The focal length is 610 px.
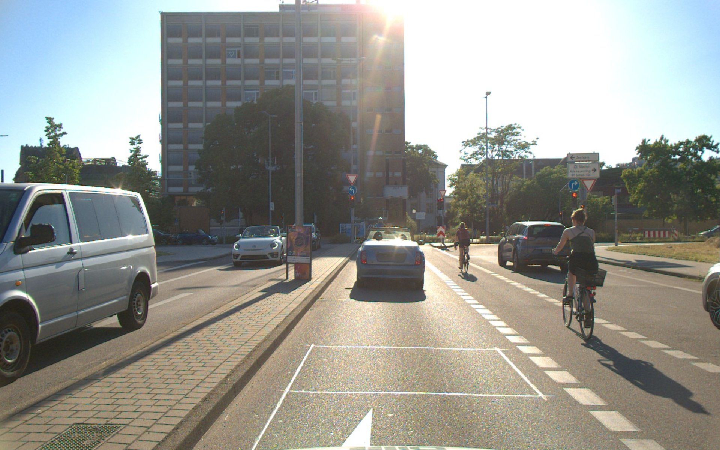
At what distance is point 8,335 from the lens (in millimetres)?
5740

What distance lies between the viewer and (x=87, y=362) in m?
6.59

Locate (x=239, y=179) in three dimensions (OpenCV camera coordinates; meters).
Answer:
(-16.23, -5.19, 77.98)

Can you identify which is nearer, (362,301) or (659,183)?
(362,301)

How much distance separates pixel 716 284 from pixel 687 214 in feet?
216

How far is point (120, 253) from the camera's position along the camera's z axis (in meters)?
8.13

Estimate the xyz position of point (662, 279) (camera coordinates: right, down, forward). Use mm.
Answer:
(8730, 1646, 17852)

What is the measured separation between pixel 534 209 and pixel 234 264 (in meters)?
52.8

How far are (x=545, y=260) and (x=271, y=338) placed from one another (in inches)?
577

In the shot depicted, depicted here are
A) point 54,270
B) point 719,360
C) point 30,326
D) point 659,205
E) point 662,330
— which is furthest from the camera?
point 659,205

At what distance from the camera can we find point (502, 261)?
77.3 feet

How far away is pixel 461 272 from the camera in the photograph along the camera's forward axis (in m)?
19.3

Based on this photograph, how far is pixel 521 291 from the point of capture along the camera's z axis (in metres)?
14.2

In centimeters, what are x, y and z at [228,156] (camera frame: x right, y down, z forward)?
(-1773, -797, 7814)

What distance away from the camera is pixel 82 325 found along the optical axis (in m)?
7.03

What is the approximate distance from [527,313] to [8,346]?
26.1 ft

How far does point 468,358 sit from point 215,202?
7113 cm

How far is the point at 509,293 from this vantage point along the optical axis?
13.7m

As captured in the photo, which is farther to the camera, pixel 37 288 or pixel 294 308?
pixel 294 308

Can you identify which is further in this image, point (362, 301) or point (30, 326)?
point (362, 301)

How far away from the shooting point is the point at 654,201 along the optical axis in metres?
70.0

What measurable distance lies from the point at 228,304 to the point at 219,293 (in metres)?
2.88

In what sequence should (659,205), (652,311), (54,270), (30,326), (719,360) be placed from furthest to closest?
(659,205), (652,311), (719,360), (54,270), (30,326)
